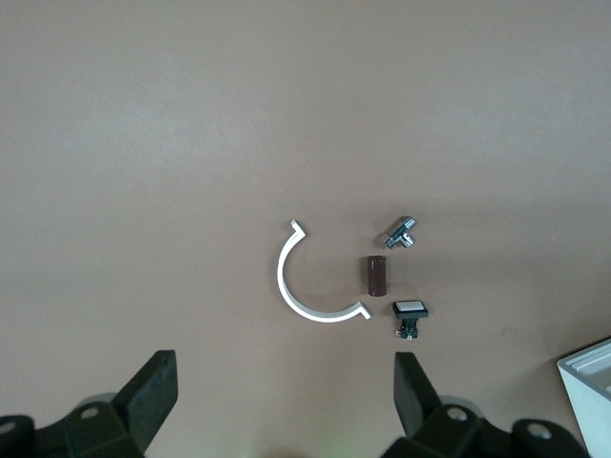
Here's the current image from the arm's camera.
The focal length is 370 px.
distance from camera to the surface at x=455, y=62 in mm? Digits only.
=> 554
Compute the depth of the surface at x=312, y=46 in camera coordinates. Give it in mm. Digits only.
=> 542
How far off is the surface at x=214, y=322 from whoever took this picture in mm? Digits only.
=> 614
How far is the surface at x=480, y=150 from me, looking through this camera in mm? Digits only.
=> 579
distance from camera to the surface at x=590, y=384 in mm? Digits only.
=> 568
